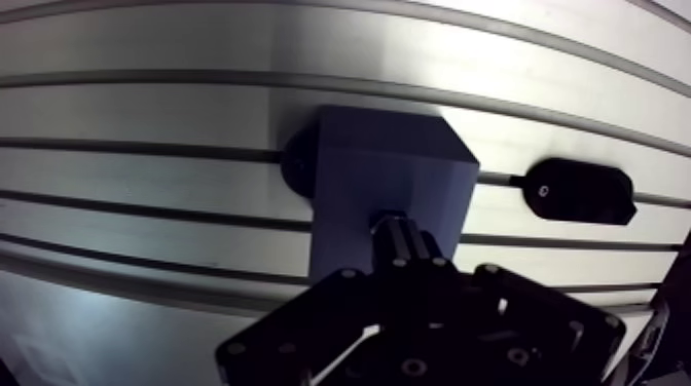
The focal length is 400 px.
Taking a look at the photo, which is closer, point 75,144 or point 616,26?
point 616,26

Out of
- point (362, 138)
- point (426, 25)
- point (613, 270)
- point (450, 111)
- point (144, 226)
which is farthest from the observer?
point (613, 270)

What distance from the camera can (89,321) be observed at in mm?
311

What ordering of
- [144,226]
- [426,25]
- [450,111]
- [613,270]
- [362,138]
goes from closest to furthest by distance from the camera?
[362,138]
[426,25]
[450,111]
[144,226]
[613,270]

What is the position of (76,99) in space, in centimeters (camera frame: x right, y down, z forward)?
(-17.4, -6.7, 22.3)

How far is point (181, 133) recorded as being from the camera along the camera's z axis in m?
0.24

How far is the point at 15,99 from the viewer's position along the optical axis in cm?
22.0

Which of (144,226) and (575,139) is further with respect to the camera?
(144,226)

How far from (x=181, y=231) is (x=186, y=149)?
0.06 m

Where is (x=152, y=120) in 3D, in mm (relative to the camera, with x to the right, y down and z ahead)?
(-115, -49, 233)

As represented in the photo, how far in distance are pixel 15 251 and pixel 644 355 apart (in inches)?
27.26

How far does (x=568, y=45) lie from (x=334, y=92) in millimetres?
159

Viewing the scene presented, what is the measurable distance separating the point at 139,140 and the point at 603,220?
322mm

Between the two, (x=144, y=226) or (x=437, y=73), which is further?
(x=144, y=226)

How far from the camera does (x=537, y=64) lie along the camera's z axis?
0.697ft

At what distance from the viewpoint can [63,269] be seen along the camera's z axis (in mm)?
296

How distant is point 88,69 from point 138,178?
0.08 metres

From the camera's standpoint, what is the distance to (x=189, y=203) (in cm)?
26.3

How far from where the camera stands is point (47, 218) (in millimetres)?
270

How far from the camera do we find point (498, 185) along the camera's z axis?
10.07 inches

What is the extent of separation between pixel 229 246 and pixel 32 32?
217 millimetres

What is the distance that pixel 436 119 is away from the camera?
0.22 meters

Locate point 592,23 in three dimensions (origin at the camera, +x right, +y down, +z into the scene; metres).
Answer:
(0.170, -0.113, 0.196)
